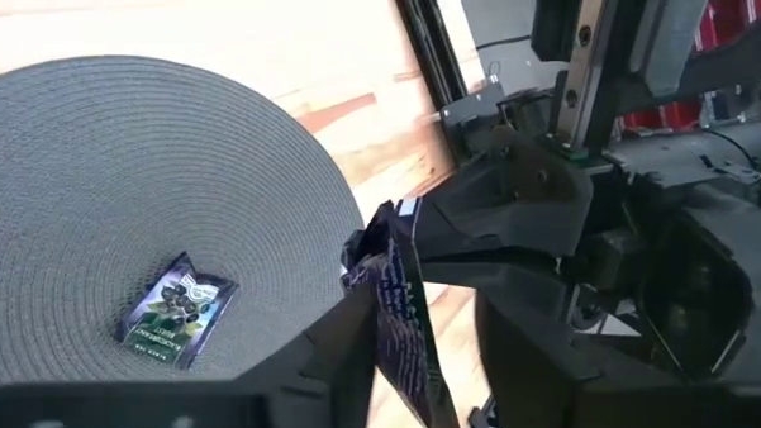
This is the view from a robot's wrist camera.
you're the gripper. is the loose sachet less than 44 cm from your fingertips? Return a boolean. true
